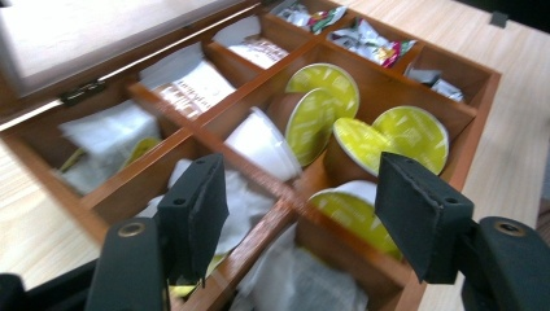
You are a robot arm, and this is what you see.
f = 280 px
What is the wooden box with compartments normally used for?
It is used to store and sort small items in separate sections.
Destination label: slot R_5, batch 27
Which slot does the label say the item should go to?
Slot R_5
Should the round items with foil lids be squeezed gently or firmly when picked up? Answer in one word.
Gently
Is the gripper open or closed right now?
It is open.
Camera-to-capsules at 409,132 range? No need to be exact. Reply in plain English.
In this image, the depth of the capsules at 409,132 is roughly 7 inches.
